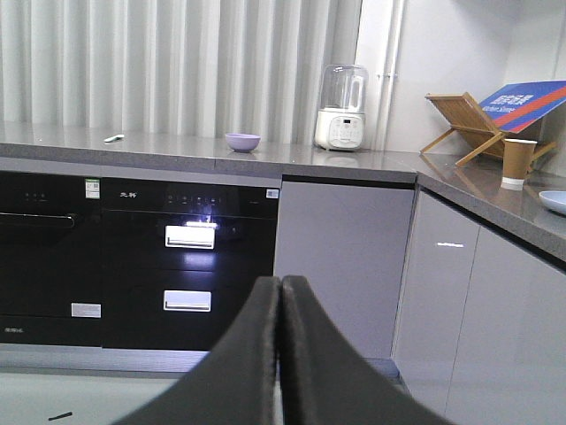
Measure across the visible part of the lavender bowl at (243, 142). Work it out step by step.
Actual size: about 11.3 cm
Endpoints: (227, 141), (257, 144)
Size in the image = sqrt((257 - 227)^2 + (144 - 141)^2) = 30 px
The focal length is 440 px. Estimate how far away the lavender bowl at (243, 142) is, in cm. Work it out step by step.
Distance from the camera = focal length * actual size / size in the image = 440 * 11.3 / 30 = 165.7 cm
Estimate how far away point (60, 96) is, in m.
2.033
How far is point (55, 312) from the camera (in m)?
1.547
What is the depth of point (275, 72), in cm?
202.0
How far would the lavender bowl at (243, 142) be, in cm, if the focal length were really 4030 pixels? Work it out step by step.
Distance from the camera = focal length * actual size / size in the image = 4030 * 11.3 / 30 = 1518.0 cm
